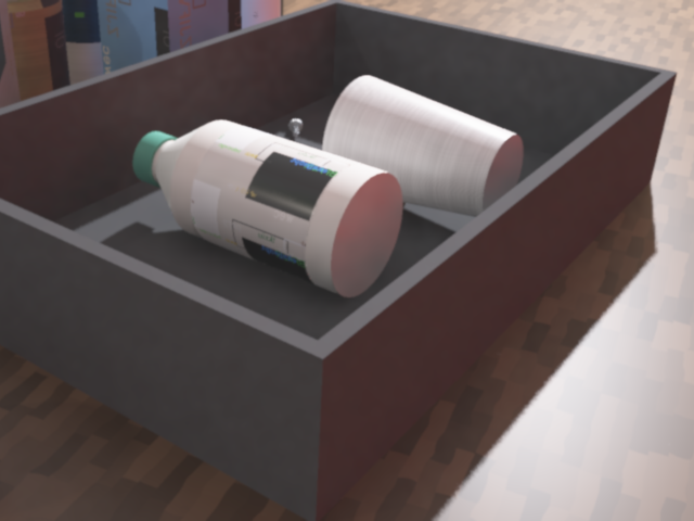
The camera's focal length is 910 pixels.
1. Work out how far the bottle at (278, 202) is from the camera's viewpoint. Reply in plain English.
Roughly 43.8 centimetres from the viewpoint.
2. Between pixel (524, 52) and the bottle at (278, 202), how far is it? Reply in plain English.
About 25.9 centimetres apart.
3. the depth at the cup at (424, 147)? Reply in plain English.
About 49.4 centimetres.
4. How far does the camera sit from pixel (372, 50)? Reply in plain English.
Close to 68.2 centimetres.
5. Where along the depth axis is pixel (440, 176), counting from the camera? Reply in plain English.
About 49.2 centimetres from the camera.
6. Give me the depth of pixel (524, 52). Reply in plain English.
Roughly 61.4 centimetres.
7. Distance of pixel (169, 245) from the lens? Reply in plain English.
Estimated at 49.7 centimetres.
